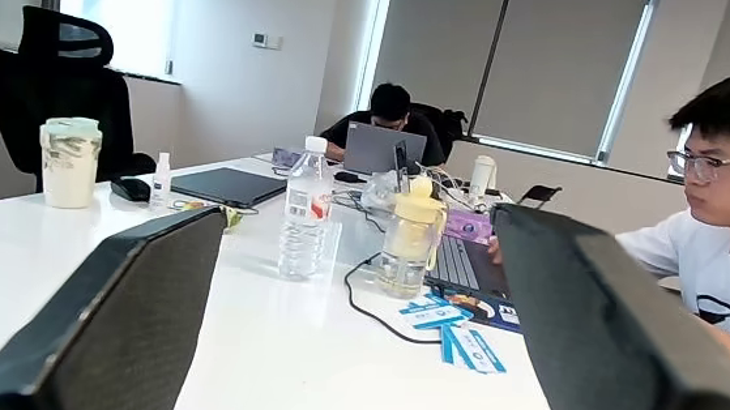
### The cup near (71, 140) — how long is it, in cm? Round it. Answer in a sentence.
Physically, the cup near (71, 140) is about 15 cm in length.

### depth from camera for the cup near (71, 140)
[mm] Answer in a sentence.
In camera coordinates, the cup near (71, 140) has a depth of 649 mm.

